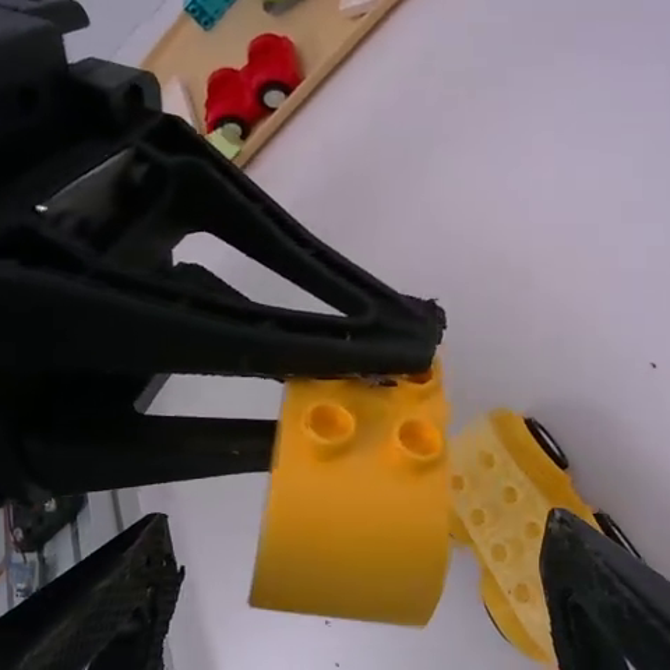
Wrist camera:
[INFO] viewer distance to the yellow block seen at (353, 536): 0.09 m
